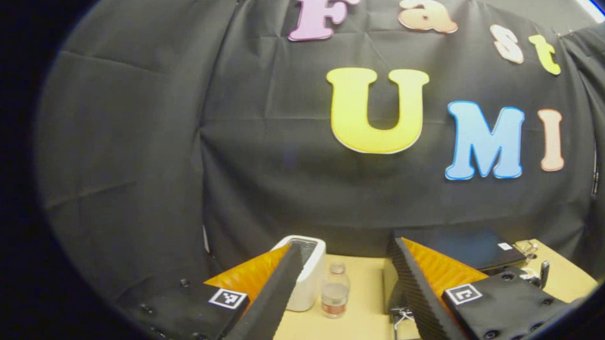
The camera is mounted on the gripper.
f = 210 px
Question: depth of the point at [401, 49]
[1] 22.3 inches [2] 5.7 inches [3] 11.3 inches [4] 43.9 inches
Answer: [1]

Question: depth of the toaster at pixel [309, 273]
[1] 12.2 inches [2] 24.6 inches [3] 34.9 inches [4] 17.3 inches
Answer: [4]

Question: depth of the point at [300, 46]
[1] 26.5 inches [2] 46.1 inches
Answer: [1]

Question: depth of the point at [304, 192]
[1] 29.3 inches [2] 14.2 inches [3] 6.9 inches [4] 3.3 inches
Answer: [1]

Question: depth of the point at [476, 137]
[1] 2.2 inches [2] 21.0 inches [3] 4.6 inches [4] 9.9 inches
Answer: [2]

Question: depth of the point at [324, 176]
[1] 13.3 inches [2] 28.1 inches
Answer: [2]

